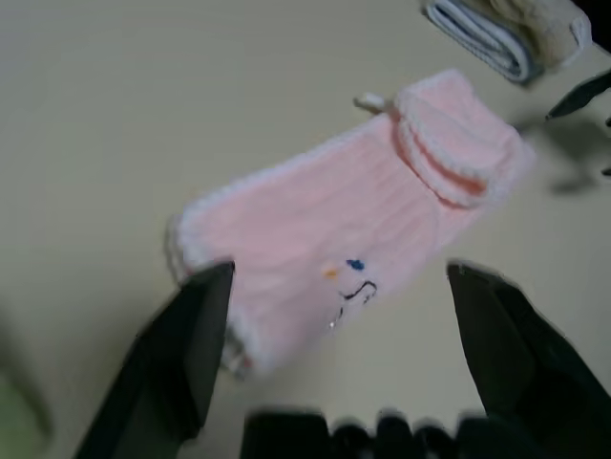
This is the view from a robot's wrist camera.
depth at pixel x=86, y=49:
27 centimeters.
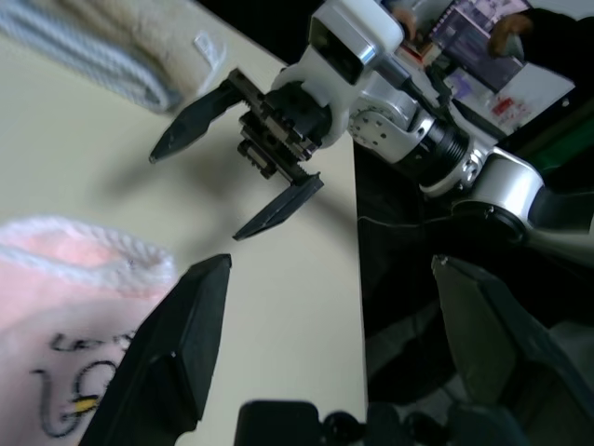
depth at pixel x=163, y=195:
31 centimeters.
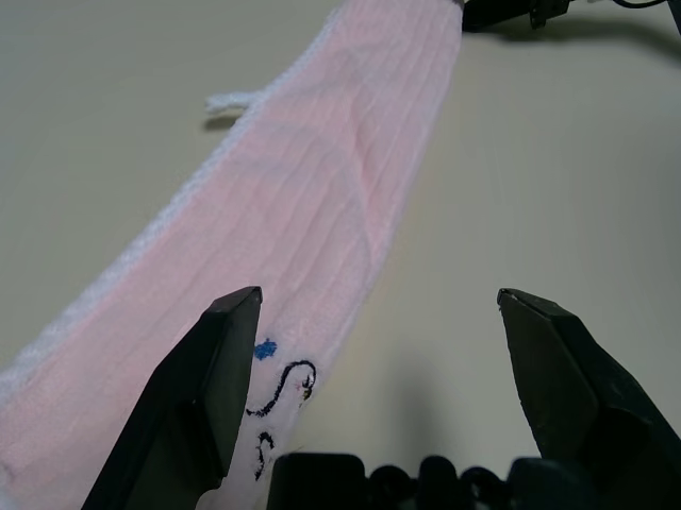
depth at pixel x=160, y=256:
21 centimeters.
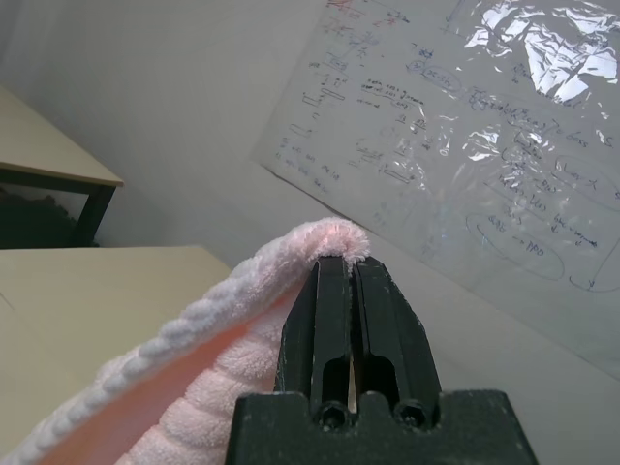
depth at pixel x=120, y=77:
182 centimeters.
